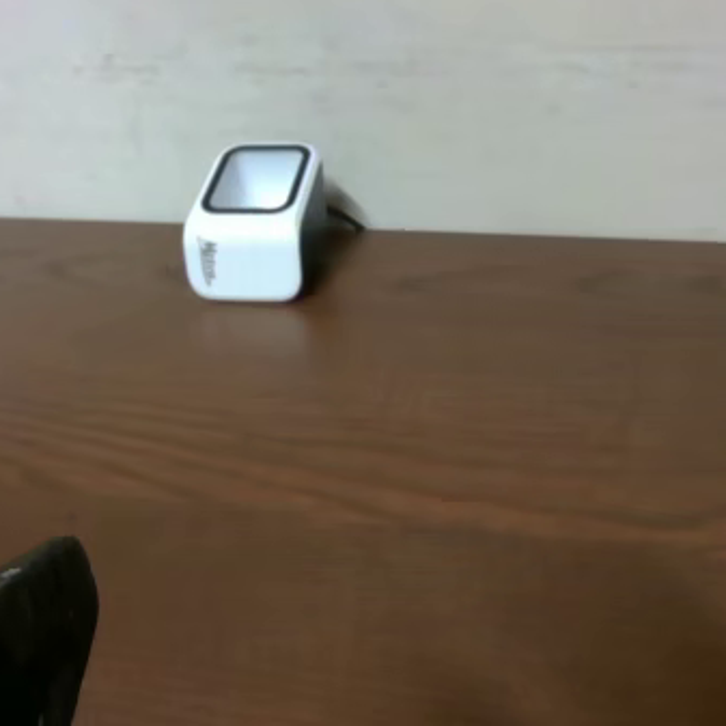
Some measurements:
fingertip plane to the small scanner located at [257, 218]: 15.9 in
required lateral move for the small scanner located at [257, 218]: Left
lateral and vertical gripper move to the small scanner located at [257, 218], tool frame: Left 5.0 in and down 2.2 in
